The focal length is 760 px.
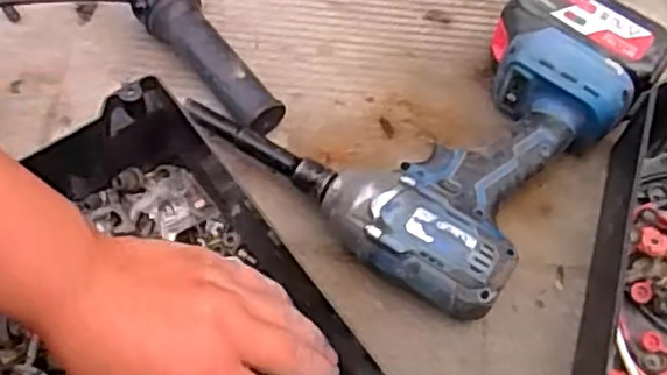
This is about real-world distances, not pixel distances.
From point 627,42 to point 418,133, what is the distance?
156 mm

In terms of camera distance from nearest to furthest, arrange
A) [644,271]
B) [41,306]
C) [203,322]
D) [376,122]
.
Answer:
[41,306] < [203,322] < [644,271] < [376,122]

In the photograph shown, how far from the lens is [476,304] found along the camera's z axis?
0.455m

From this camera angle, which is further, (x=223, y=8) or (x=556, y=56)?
(x=223, y=8)

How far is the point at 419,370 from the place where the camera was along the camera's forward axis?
482 millimetres

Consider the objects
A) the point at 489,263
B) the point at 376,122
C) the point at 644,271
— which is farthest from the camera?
the point at 376,122

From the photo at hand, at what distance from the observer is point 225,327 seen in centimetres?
36.3

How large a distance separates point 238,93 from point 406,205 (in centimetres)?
14.7

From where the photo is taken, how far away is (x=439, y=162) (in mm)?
502

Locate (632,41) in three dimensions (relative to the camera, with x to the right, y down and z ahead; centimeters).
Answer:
(20.4, -10.0, 51.9)

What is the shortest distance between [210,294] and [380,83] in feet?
0.869

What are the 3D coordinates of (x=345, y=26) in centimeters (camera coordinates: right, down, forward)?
(1.0, -12.7, 60.5)

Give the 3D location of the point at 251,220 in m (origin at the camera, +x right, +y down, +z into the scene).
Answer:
(-0.055, 0.022, 0.505)

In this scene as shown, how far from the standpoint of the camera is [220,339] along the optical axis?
36.0 centimetres

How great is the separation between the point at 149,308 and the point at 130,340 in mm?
17

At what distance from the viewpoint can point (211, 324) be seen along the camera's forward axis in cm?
36.0

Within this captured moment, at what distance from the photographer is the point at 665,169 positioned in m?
0.551

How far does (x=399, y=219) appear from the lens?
464 mm

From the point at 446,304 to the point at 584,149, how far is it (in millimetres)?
183

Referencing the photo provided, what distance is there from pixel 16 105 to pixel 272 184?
7.80 inches

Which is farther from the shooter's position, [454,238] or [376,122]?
[376,122]

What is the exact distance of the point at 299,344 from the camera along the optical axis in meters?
0.380

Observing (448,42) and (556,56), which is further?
(448,42)
